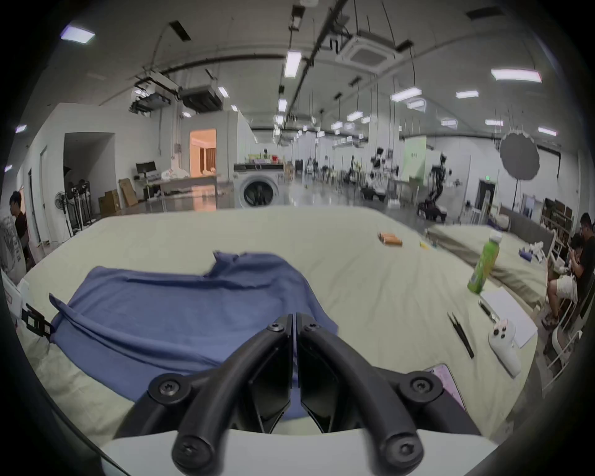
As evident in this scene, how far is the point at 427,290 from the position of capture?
0.34m

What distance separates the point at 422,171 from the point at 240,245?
525.5cm

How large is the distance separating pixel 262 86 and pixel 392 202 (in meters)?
7.96

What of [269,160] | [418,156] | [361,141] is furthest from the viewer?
[361,141]

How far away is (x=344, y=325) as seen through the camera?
272mm

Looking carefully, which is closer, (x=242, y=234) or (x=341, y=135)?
(x=242, y=234)

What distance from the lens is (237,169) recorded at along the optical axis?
1829 millimetres

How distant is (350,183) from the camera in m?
7.80

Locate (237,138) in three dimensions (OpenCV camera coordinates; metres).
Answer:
(-2.301, -3.838, 5.819)

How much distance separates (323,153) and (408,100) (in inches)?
209.65

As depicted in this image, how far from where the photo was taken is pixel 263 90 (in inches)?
254.01

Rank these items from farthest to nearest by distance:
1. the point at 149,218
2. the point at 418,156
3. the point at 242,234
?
the point at 418,156 → the point at 149,218 → the point at 242,234

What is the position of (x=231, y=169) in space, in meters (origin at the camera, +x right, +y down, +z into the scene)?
(-2.564, -2.639, 6.134)

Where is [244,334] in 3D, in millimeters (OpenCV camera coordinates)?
(-87, 154, 249)

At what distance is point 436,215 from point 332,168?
5.56 metres

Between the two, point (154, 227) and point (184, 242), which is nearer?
point (184, 242)

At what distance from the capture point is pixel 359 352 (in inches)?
8.69

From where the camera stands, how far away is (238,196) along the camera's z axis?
1956 millimetres

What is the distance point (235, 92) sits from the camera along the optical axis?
624.0cm

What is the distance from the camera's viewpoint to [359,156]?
7.42 m

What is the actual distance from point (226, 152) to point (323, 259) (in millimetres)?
6905

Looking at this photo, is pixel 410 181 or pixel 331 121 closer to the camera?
pixel 410 181

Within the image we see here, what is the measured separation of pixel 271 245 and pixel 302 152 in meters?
7.85
